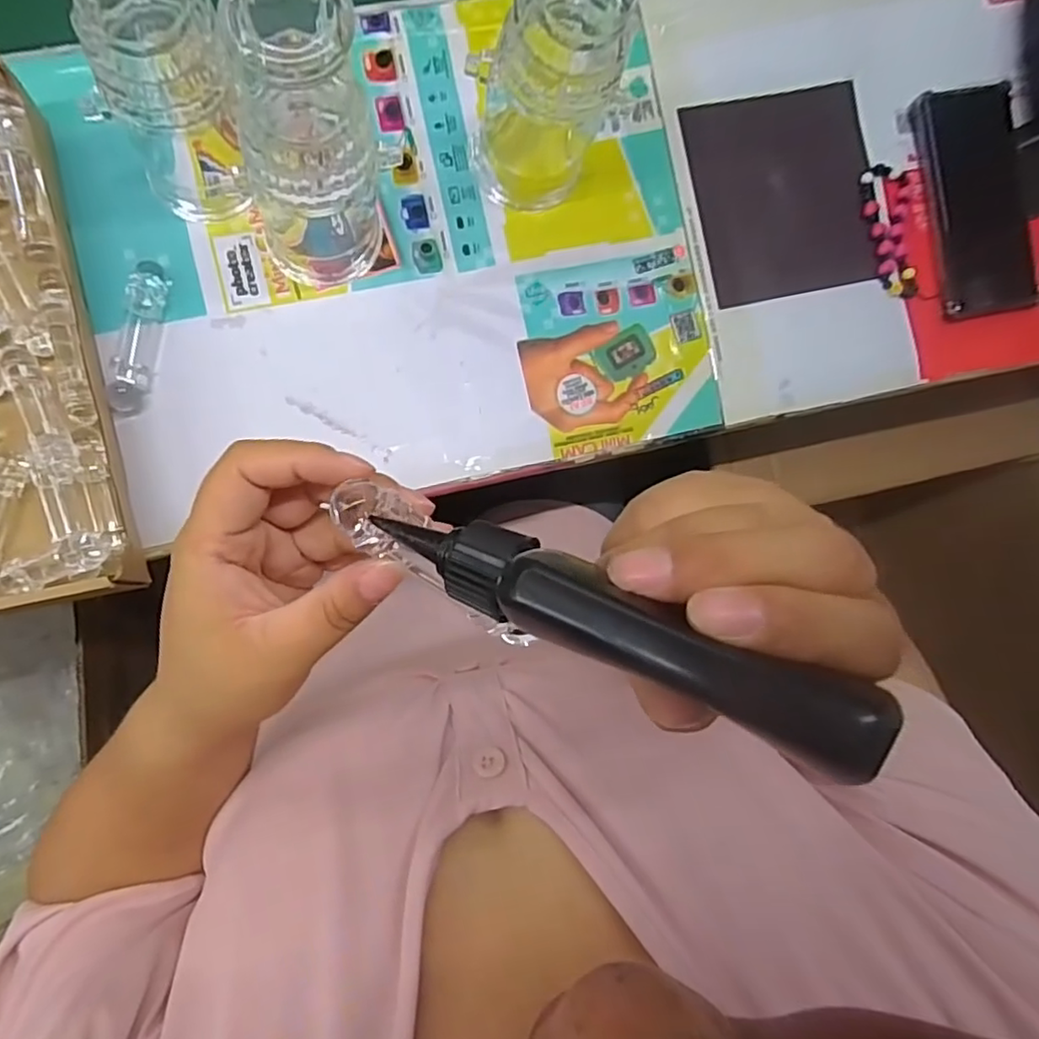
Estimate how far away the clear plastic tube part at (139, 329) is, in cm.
40.3
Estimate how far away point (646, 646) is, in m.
0.144
